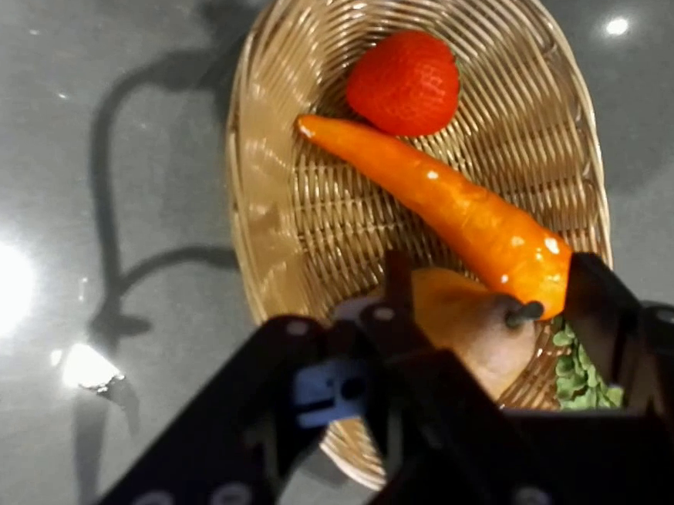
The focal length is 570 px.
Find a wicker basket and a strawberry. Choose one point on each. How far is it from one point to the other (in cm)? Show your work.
Wicker basket: at (265, 211), depth ≈ 21.7 cm
Strawberry: at (402, 84), depth ≈ 22.6 cm
Offset in the image plane ≈ 7.3 cm
Depth offset = 22.6 - 21.7 = 0.9 cm
Distance = √(offset in the image plane² + depth offset²) = √(7.3² + 0.9²) = 7.4 cm
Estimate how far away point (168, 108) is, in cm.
23.3
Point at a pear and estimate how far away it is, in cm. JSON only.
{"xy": [476, 323], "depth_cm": 17.8}
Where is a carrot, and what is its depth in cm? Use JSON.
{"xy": [449, 207], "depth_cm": 24.0}
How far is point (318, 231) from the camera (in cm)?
25.6
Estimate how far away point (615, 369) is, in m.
0.136
